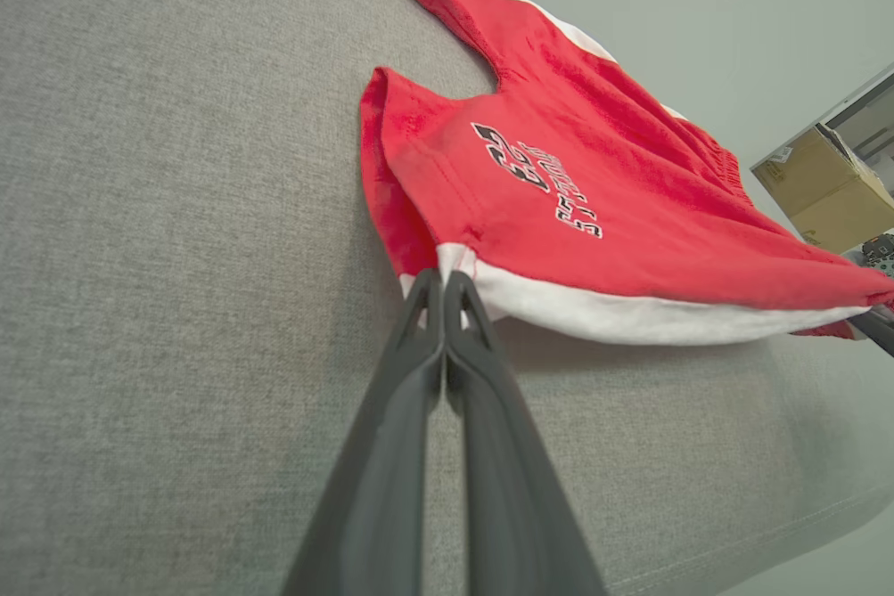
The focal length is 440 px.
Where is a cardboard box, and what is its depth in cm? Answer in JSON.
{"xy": [828, 191], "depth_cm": 86.5}
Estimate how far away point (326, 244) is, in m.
0.145
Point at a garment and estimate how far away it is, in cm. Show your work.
Location: (547, 184)
Opposite edges: (363, 94), (842, 318)
Size in the image = √((842 − 363)² + (318 − 94)²) = 529 px
Physical size ≈ 25.4 cm
Distance = focal length × physical size / size in the image = 440 × 25.4 / 529 = 21.1 cm
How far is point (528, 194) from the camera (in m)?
0.179
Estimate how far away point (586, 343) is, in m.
0.189
